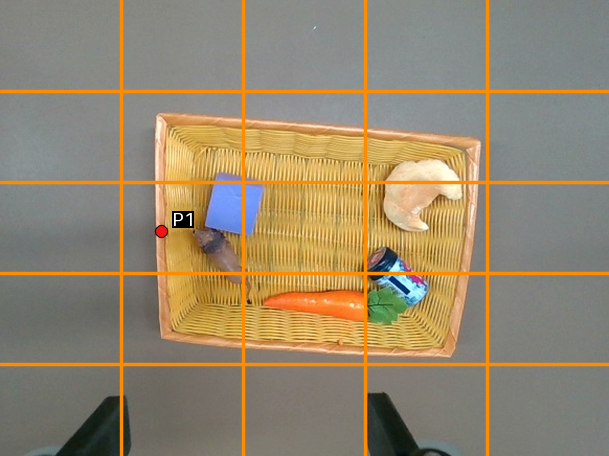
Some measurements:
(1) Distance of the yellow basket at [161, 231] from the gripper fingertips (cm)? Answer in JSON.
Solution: {"estimate_cm": 36.3}
